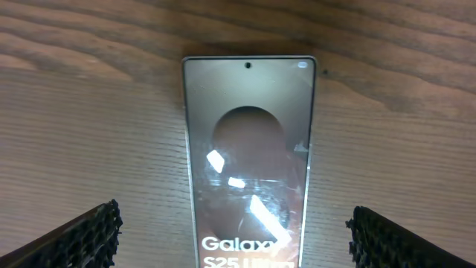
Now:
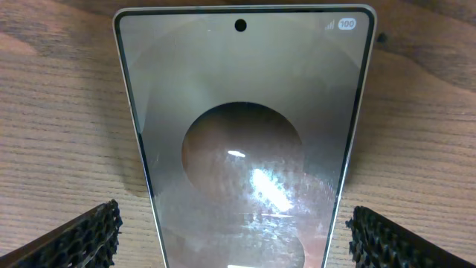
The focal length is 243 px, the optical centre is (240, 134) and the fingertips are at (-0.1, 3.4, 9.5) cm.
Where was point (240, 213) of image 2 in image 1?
[246, 179]
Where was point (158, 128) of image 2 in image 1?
[199, 122]
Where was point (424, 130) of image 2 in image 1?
[358, 126]
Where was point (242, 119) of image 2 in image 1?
[248, 116]
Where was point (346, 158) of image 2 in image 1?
[309, 141]
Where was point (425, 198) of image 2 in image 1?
[367, 173]
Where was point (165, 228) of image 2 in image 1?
[196, 192]
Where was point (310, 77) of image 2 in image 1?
[285, 93]
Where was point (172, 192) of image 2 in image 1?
[204, 165]
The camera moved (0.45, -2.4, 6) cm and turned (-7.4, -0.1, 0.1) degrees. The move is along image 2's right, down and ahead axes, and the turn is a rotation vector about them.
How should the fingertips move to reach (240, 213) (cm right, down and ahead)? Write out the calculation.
In image 1: (246, 179)
Lens distortion: small
Corrected for the turn = (246, 179) rotated by (7.4, 0.1, -0.1) degrees = (246, 147)
Shift in y = 147 - 213 = -66 px
Pixels from centre = 147 - 134 = 13 px
Depth = (focal length * move down - pixels from centre * move ahead) / shift = (243 * (-2.4) - 13 * 6) / (-66) = (-583.2 - 78) / (-66) = -661.2 / (-66) = 10.0 cm
Right of the camera = (x - centre x) * depth / focal length = (240 - 240) * 10.0 / 243 = 0.0 cm
Down from the camera = (y - centre y) * depth / focal length = (213 - 134) * 10.0 / 243 = 3.3 cm
Offset = (right, down, depth) - fingertips = (0.0, 3.3, 10.0) - (-0.1, 3.4, 9.5) = (0.1, -0.1, 0.5) cm
Would closing now pinch that exact spot? yes
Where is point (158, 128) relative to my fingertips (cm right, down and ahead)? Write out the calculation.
In image 1: (199, 122)
Lens distortion: small
Corrected for the turn = (199, 122) rotated by (7.4, 0.1, -0.1) degrees = (199, 90)
Shift in x = 199 - 158 = 41 px
Pixels from centre = 199 - 240 = -41 px
Depth = (focal length * move right - pixels from centre * move ahead) / shift = (243 * 0.45 - (-41) * 6) / 41 = (109.35 - (-246)) / 41 = 355.35 / 41 = 8.7 cm
Right of the camera = (x - centre x) * depth / focal length = (158 - 240) * 8.7 / 243 = -2.9 cm
Down from the camera = (y - centre y) * depth / focal length = (128 - 134) * 8.7 / 243 = -0.2 cm
Offset = (right, down, depth) - fingertips = (-2.9, -0.2, 8.7) - (-0.1, 3.4, 9.5) = (-2.8, -3.6, -0.8) cm
Would closing now pinch that exact spot? no
